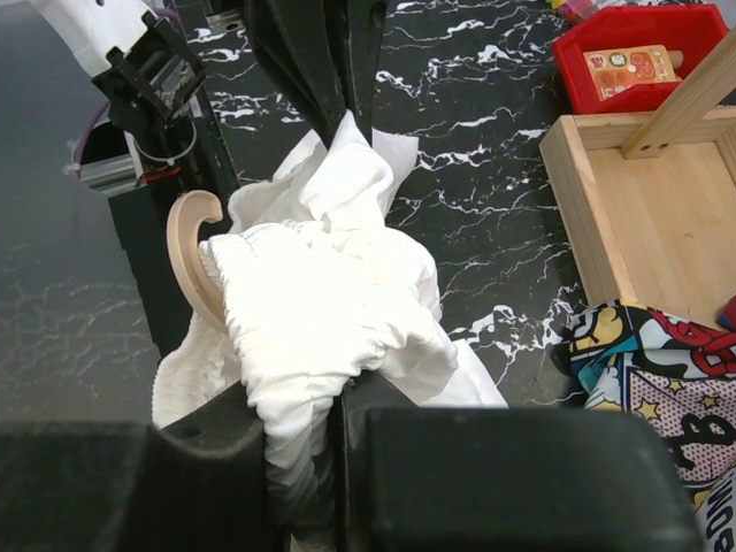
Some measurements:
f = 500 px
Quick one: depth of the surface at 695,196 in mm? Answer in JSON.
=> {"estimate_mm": 585}
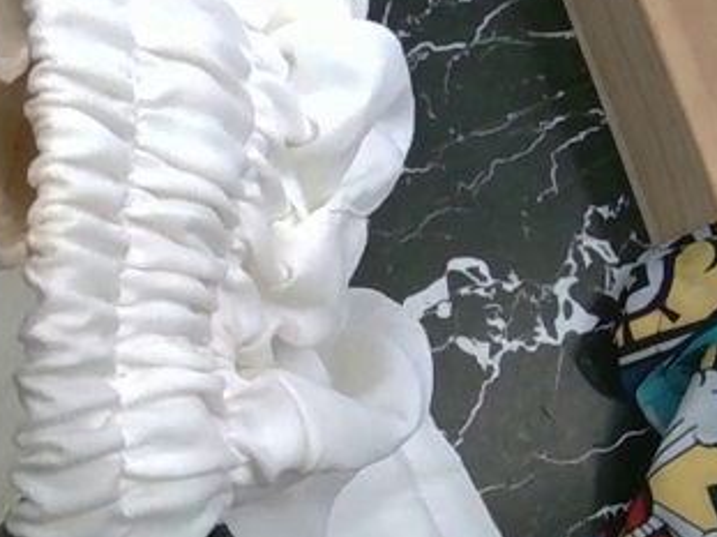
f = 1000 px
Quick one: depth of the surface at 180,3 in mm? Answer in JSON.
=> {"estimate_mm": 98}
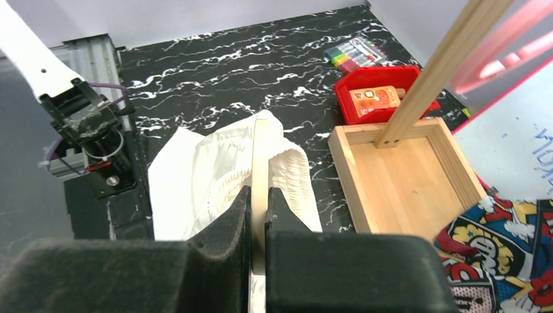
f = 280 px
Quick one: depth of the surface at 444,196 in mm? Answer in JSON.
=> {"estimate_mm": 536}
